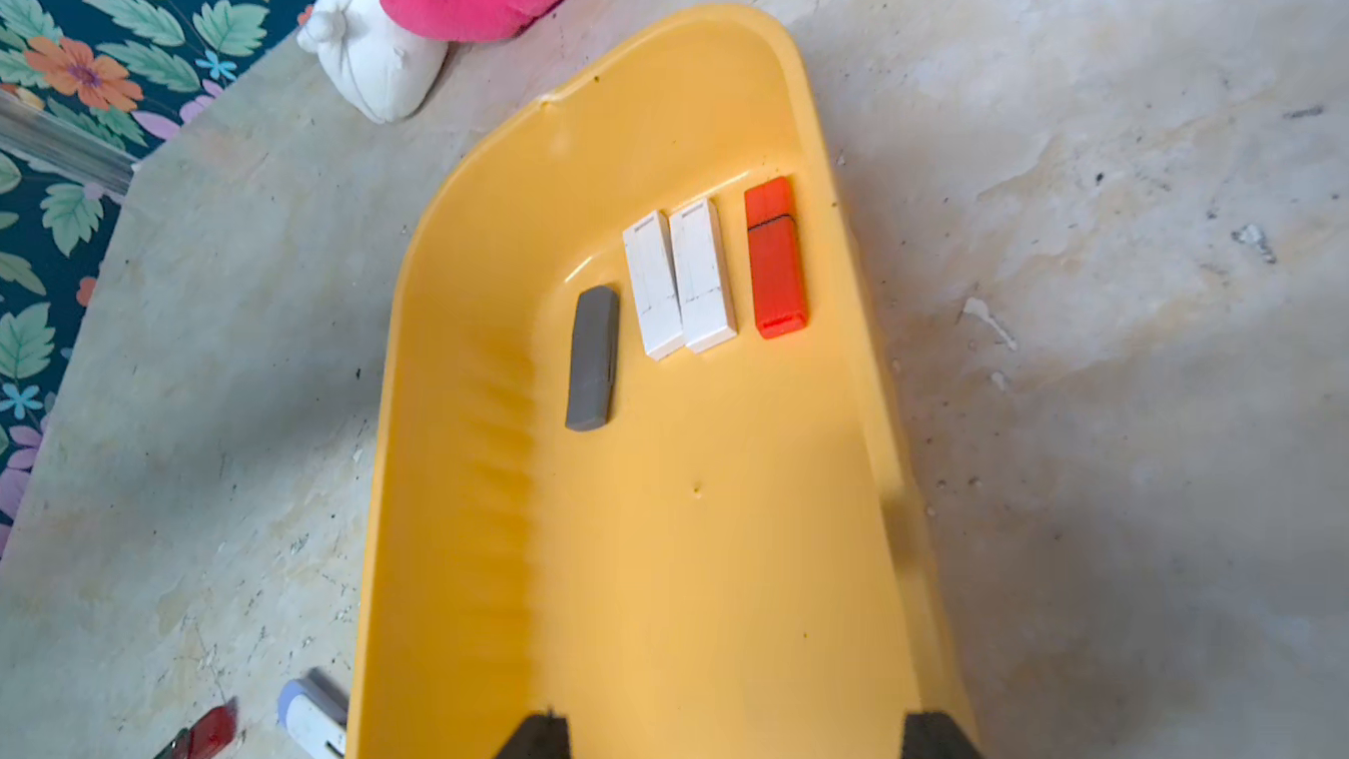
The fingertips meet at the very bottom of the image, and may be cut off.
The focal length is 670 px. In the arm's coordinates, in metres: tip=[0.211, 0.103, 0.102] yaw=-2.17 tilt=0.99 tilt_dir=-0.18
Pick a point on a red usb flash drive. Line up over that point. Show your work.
Red usb flash drive: at (779, 299)
Going straight down, the gripper lands at: (914, 719)
Error right in the image ≈ -0.027 m
Error up in the image ≈ 0.114 m
Image right, in the arm's axes = (cos(yaw), sin(yaw)) = (cos(-2.17), sin(-2.17)) = (-0.564, -0.826)
Image up, in the arm's axes = (-sin(yaw), cos(yaw)) = (0.826, -0.564)
Move = error right · image right + error up · image up = -0.027 · (-0.564, -0.826) + 0.114 · (0.826, -0.564) = (0.109, -0.042) m
Target = tip + move = (0.211, 0.103) + (0.109, -0.042) = (0.320, 0.061) m
Length of the move = √(0.109² + (-0.042)²) = 0.117 m
Already lined up (within 0.02 m)? 0.117 ≥ 0.02, so no
